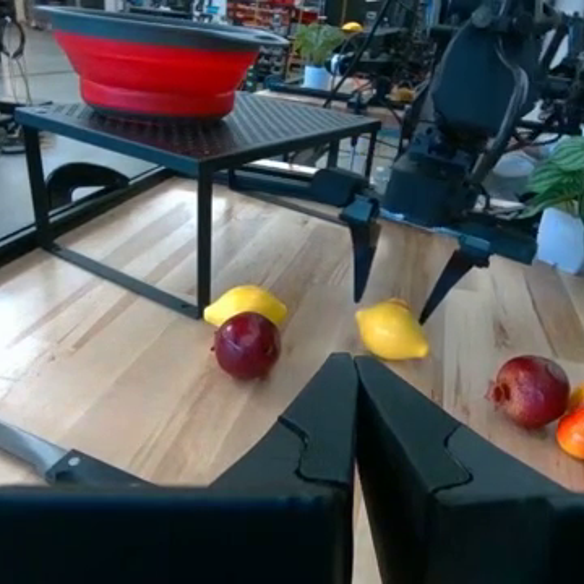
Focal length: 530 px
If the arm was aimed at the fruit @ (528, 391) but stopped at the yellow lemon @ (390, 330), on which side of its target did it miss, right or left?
left
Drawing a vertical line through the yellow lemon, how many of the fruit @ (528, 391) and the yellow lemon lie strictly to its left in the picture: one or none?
none
